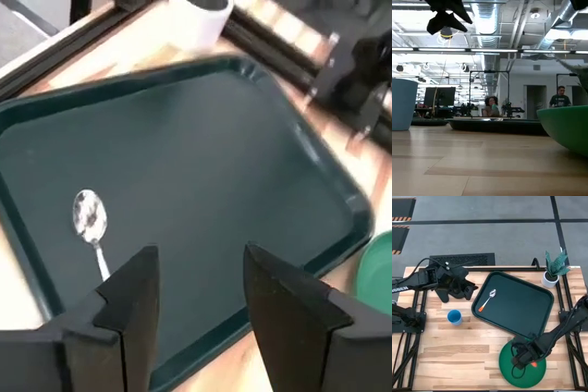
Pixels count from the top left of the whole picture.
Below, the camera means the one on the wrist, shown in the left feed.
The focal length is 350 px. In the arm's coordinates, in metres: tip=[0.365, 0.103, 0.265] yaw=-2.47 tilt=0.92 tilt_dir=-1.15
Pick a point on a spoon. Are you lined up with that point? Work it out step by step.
Spoon: at (90, 218)
Spot straight below the gripper: (91, 358)
Error right in the picture ≈ -0.018 m
Error up in the picture ≈ 0.133 m
Picture right, in the arm's axes = (cos(yaw), sin(yaw)) = (cos(-2.47), sin(-2.47)) = (-0.783, -0.622)
Picture up, in the arm's axes = (-sin(yaw), cos(yaw)) = (0.622, -0.783)
Move = error right * picture right + error up * picture up = -0.018 * (-0.783, -0.622) + 0.133 * (0.622, -0.783) = (0.097, -0.093) m
Target = tip + move = (0.365, 0.103) + (0.097, -0.093) = (0.462, 0.010) m
Length of the move = sqrt(0.097^2 + (-0.093)^2) = 0.134 m
Lined up (within 0.02 m)? 0.134 >= 0.02, so no
